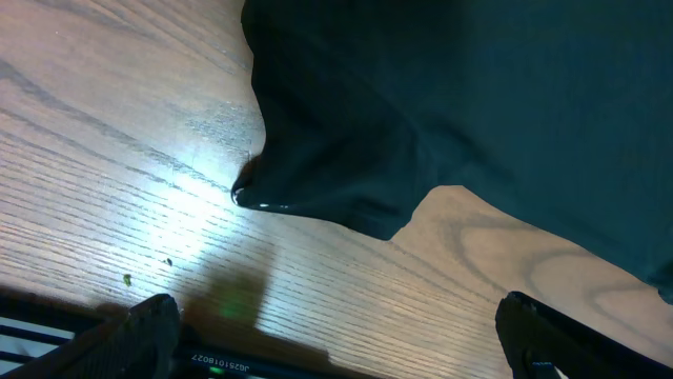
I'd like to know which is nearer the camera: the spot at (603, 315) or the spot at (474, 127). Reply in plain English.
Of the spot at (474, 127) and the spot at (603, 315), the one nearer the lens is the spot at (474, 127).
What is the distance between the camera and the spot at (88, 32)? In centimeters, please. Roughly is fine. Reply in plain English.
Along the camera's viewing axis, the spot at (88, 32) is 21 cm out.
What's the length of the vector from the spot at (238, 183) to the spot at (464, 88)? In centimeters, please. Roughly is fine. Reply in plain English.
The direct distance between the spot at (238, 183) and the spot at (464, 88) works out to 19 cm.
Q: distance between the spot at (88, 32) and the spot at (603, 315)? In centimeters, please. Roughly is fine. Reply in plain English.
The spot at (88, 32) and the spot at (603, 315) sit about 53 cm from each other.
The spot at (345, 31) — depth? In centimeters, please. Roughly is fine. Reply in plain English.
From the lens, the spot at (345, 31) is about 23 cm away.
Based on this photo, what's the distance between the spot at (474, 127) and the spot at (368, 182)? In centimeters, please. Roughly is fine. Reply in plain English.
Measured in 3D, the distance from the spot at (474, 127) to the spot at (368, 182) is 10 cm.
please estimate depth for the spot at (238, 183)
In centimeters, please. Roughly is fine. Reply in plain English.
The spot at (238, 183) lies at roughly 25 cm from the camera.
